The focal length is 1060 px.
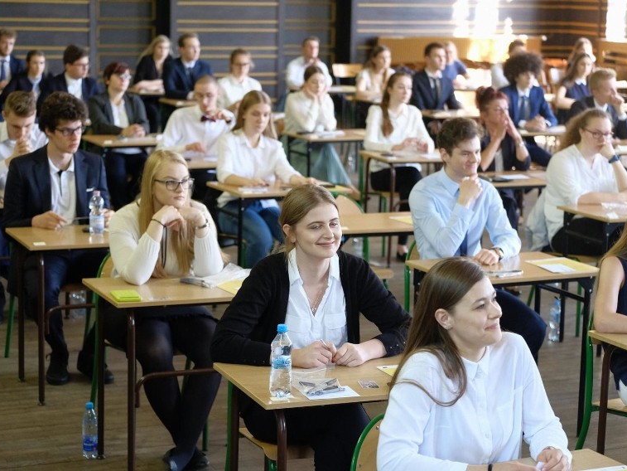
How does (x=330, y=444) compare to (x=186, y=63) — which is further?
(x=186, y=63)

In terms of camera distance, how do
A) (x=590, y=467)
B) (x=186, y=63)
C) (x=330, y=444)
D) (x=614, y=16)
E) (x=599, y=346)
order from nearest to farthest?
(x=590, y=467) → (x=330, y=444) → (x=599, y=346) → (x=186, y=63) → (x=614, y=16)

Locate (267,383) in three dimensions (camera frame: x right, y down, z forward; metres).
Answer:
(-0.13, 0.43, 3.09)

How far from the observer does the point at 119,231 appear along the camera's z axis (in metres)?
4.35

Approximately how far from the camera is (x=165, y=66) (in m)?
11.3

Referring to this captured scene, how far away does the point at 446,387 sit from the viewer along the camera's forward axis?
8.72 feet

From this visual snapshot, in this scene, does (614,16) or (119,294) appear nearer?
(119,294)

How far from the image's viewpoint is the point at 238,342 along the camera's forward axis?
3288 millimetres

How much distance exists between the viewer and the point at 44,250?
474 cm

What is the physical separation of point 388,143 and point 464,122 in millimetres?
3297

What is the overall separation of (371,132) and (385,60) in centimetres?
443

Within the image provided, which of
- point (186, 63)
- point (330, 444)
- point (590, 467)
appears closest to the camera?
point (590, 467)

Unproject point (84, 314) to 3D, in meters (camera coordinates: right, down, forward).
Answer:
(-1.36, 0.47, 6.36)

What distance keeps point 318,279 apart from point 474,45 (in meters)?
12.8

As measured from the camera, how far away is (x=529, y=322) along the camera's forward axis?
4.62 metres

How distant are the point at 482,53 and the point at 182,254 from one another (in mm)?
12095

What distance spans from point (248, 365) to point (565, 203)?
3.31m

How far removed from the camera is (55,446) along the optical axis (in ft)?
14.4

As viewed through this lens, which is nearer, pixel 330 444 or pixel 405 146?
pixel 330 444

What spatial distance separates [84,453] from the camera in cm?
431

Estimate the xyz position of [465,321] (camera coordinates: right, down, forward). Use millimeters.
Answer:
(379, 214, 2658)

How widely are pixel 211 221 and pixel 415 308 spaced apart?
1.77 metres

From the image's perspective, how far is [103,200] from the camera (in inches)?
214
